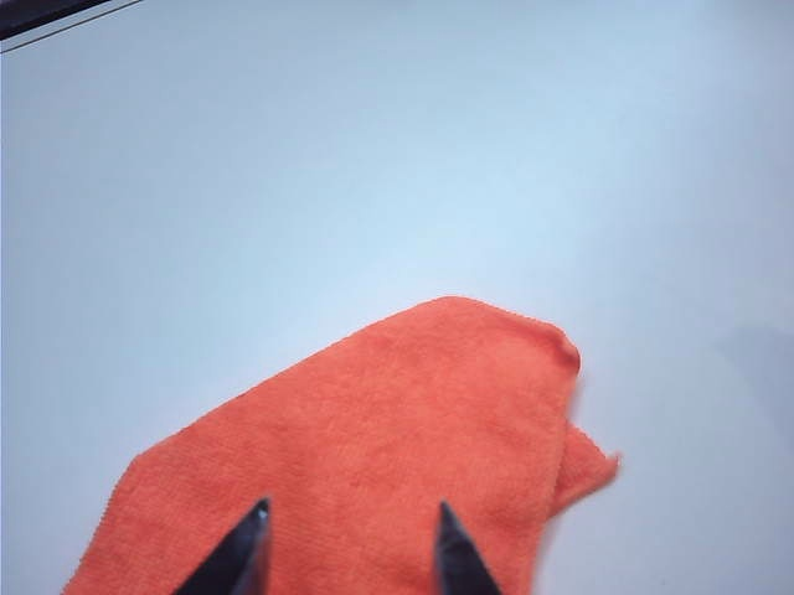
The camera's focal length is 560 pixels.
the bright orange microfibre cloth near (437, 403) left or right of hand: right
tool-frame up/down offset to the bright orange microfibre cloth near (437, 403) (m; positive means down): 0.059
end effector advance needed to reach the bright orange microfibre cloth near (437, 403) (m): 0.104
